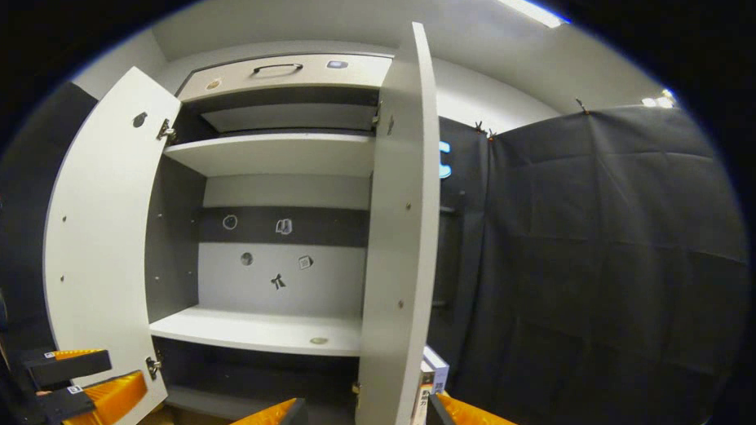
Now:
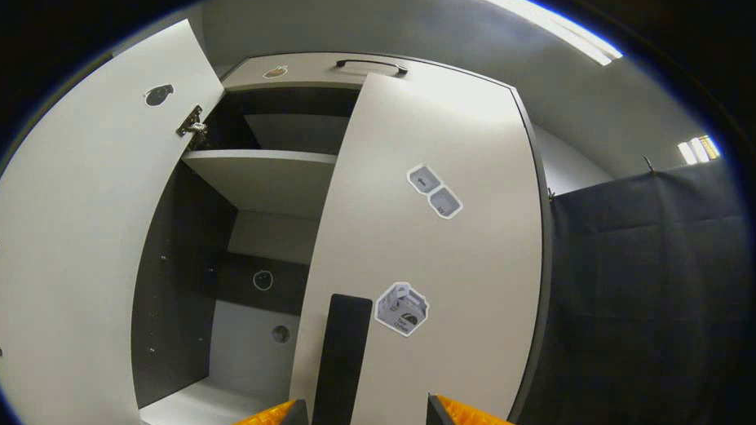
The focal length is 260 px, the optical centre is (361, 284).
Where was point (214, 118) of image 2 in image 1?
[178, 122]
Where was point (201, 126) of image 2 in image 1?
[171, 131]
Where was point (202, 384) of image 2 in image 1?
[194, 308]
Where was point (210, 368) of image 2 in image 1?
[199, 294]
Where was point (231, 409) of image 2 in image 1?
[219, 318]
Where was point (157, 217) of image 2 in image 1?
[154, 191]
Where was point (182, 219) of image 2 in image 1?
[169, 190]
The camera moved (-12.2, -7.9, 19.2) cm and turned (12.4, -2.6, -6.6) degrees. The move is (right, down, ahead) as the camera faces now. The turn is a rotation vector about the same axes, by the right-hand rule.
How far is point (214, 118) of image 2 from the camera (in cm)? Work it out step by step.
In image 1: (178, 122)
Lens distortion: too large to triangulate
Estimated depth ≈ 28.0 cm
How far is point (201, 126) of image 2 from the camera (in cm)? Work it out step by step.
In image 1: (171, 131)
Lens distortion: too large to triangulate
Estimated depth ≈ 25.1 cm
